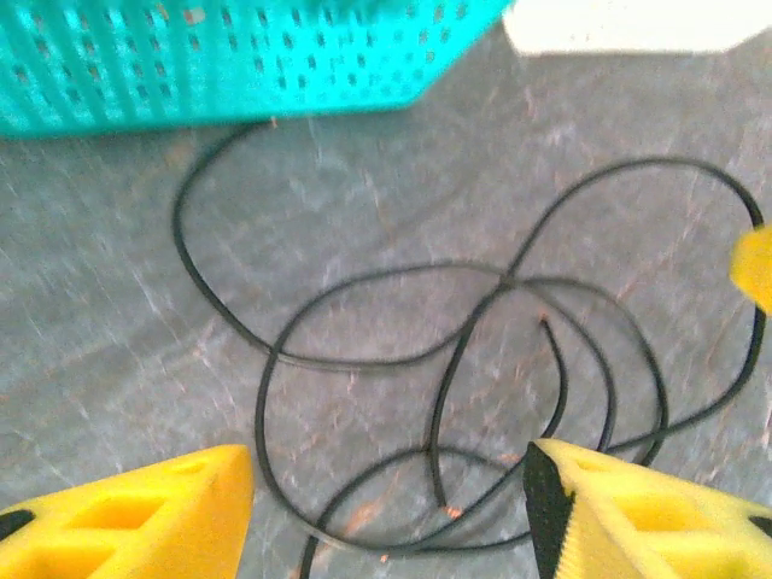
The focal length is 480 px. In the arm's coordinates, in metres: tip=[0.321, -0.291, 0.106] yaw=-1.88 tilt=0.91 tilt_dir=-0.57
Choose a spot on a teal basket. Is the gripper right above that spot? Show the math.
Teal basket: pixel (87, 65)
Spot straight below the gripper: (313, 482)
Gap right in the image ≈ -0.087 m
Gap up in the image ≈ 0.121 m
Image right, in the arm's axes = (cos(yaw), sin(yaw)) = (cos(-1.88), sin(-1.88)) = (-0.304, -0.953)
Image up, in the arm's axes = (-sin(yaw), cos(yaw)) = (0.953, -0.304)
Move = gap right × image right + gap up × image up = -0.087 × (-0.304, -0.953) + 0.121 × (0.953, -0.304) = (0.142, 0.046) m
New position = tip + move = (0.321, -0.291) + (0.142, 0.046) = (0.463, -0.245) m
Length of the move = √(0.142² + 0.046²) = 0.149 m
Lined up (within 0.02 m)? 0.149 ≥ 0.02, so no
